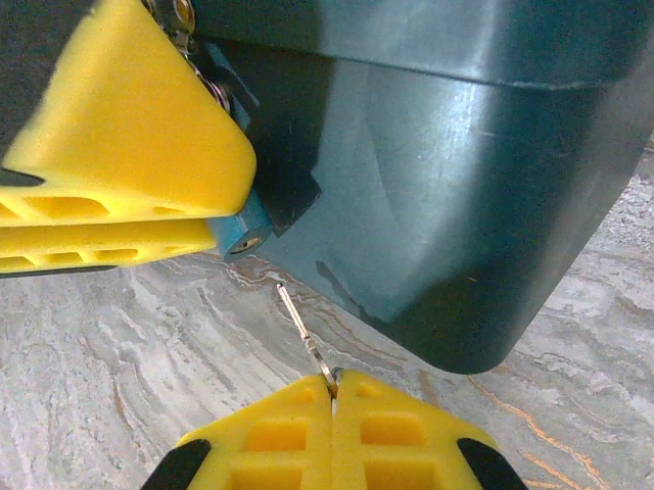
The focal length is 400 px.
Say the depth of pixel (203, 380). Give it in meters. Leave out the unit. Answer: 0.167
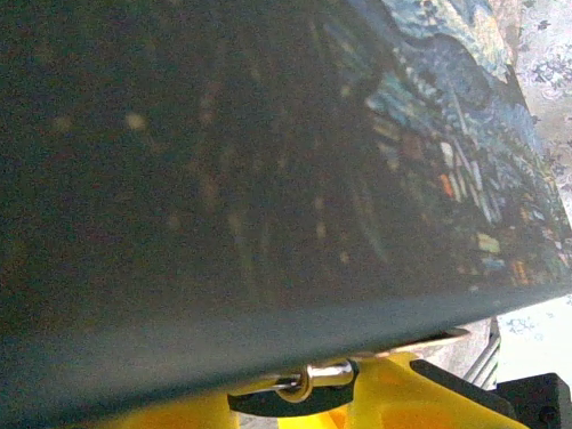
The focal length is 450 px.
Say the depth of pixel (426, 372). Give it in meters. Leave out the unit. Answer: 0.140
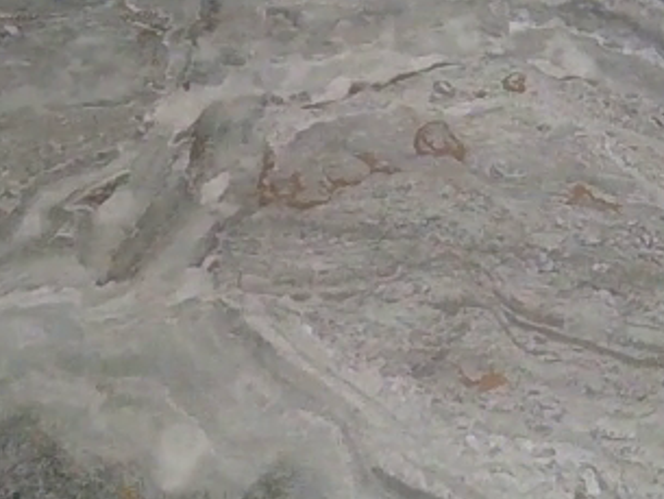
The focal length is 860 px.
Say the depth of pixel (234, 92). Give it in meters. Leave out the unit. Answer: 0.248
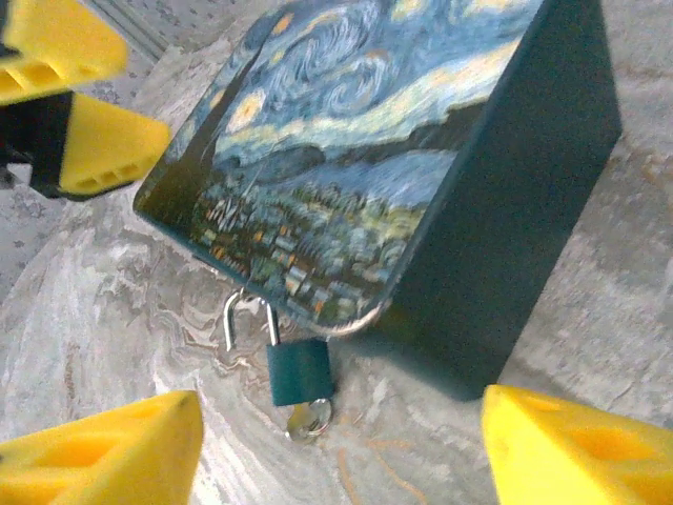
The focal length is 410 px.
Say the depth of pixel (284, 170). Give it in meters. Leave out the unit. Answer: 0.130
